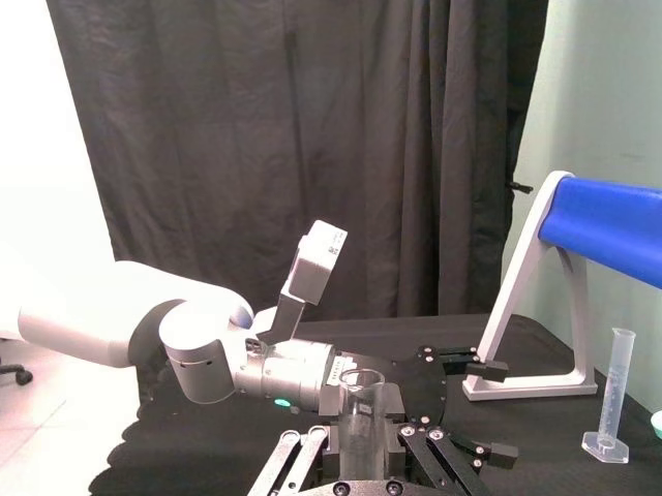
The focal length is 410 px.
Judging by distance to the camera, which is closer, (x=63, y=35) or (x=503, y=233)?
(x=503, y=233)

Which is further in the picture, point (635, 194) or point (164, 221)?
point (164, 221)

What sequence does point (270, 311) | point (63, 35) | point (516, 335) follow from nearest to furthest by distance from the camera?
point (270, 311)
point (516, 335)
point (63, 35)

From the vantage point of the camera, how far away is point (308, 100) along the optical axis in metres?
1.10

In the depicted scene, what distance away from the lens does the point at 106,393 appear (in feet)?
5.77

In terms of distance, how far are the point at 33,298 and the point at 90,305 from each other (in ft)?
0.17

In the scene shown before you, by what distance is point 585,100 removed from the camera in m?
0.95

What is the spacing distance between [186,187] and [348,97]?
0.54m

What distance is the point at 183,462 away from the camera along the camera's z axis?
0.42 meters

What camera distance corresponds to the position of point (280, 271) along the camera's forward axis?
125.5cm

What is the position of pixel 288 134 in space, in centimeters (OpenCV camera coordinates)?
(-13.1, -33.4, 113.5)

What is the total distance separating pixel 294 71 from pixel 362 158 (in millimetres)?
293

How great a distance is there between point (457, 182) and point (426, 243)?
204 mm

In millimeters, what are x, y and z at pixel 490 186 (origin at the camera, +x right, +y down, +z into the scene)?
(313, -137, 817)

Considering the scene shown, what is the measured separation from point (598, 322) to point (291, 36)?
1045mm

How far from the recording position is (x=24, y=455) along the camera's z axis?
1427mm

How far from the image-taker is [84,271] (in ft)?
1.31

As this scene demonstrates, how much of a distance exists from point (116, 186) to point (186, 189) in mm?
220

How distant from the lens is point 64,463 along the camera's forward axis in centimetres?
138.3

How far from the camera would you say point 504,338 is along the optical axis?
652 mm

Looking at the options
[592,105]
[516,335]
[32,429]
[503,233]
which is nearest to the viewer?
[516,335]

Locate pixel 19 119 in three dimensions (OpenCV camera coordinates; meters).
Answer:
(-1.090, -0.468, 1.393)
